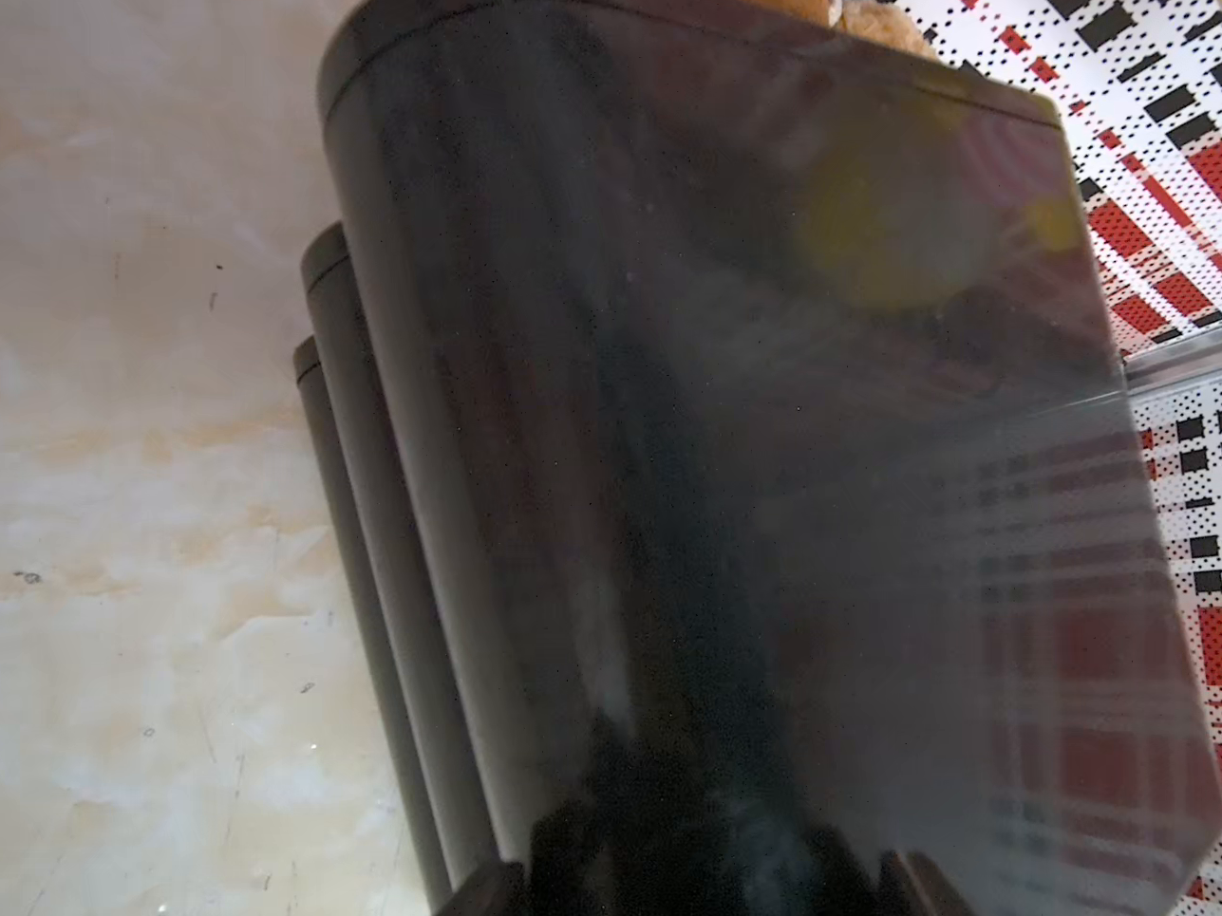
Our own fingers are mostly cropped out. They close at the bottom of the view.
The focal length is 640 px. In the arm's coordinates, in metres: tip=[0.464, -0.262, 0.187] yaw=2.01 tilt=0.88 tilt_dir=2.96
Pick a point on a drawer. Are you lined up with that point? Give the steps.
Drawer: at (762, 458)
Going straight down, the gripper lands at: (692, 888)
Gap right in the picture ≈ 0.007 m
Gap up in the picture ≈ 0.062 m
Picture right, in the arm's axes = (cos(yaw), sin(yaw)) = (cos(2.01), sin(2.01)) = (-0.425, 0.905)
Picture up, in the arm's axes = (-sin(yaw), cos(yaw)) = (-0.905, -0.425)
Move = gap right × picture right + gap up × picture up = 0.007 × (-0.425, 0.905) + 0.062 × (-0.905, -0.425) = (-0.059, -0.020) m
Target = tip + move = (0.464, -0.262) + (-0.059, -0.020) = (0.405, -0.282) m
Length of the move = √((-0.059)² + (-0.020)²) = 0.062 m
Lined up (within 0.02 m)? 0.062 ≥ 0.02, so no
